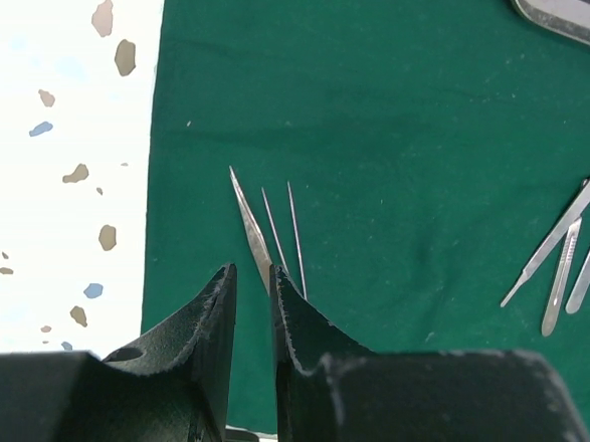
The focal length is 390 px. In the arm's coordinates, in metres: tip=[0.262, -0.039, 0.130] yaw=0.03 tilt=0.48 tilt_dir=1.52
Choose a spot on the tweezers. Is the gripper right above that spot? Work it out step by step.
Tweezers: at (252, 230)
Where the gripper would land: (253, 178)
Offset right in the picture ≈ -0.001 m
Offset up in the picture ≈ -0.037 m
Picture right, in the arm's axes = (cos(yaw), sin(yaw)) = (cos(0.03), sin(0.03)) = (1.000, 0.030)
Picture up, in the arm's axes = (-sin(yaw), cos(yaw)) = (-0.030, 1.000)
Move = offset right * picture right + offset up * picture up = -0.001 * (1.000, 0.030) + (-0.037) * (-0.030, 1.000) = (0.000, -0.037) m
New position = tip + move = (0.262, -0.039) + (0.000, -0.037) = (0.262, -0.076) m
Distance to move = sqrt(0.000^2 + (-0.037)^2) = 0.037 m
Lined up (within 0.02 m)? 0.037 >= 0.02, so no
